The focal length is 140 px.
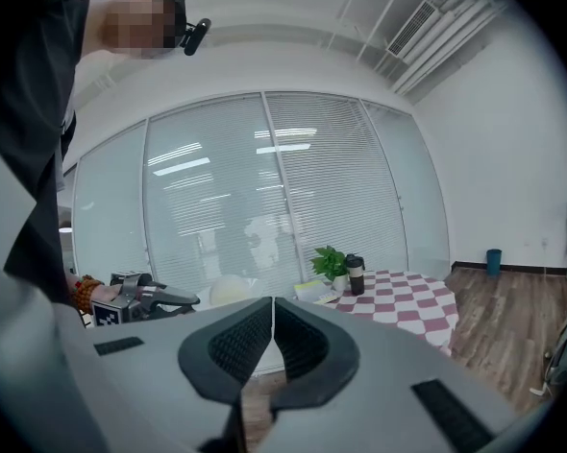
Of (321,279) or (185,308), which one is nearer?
(185,308)

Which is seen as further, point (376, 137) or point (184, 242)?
point (376, 137)

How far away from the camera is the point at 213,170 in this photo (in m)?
0.952

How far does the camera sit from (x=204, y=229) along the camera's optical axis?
91.4cm

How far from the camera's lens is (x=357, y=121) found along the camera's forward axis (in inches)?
48.09

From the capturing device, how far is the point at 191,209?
2.974 ft

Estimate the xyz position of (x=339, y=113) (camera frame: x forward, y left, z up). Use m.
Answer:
(1.189, -0.567, 1.117)

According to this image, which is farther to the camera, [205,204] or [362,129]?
[362,129]

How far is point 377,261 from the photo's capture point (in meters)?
1.115

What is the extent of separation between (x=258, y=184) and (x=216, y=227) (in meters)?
0.423

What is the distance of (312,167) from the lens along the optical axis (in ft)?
3.531

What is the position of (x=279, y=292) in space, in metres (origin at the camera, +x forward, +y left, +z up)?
(0.975, 0.028, -0.466)

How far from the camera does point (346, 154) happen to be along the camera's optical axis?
1.145 metres

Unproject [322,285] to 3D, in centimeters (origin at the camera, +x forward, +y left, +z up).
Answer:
(85.3, -24.3, -36.6)

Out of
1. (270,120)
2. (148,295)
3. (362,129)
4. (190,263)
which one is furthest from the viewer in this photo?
(362,129)

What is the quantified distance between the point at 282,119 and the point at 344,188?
781 mm

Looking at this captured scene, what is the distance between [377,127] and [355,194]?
3.083 ft

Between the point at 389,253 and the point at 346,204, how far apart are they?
2.043 feet

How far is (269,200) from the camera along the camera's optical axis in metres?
1.008

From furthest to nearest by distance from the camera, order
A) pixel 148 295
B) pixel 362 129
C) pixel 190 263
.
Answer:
pixel 362 129
pixel 190 263
pixel 148 295

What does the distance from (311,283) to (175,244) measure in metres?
0.975

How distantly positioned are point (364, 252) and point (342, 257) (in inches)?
19.13

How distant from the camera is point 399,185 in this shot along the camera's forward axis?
1231mm
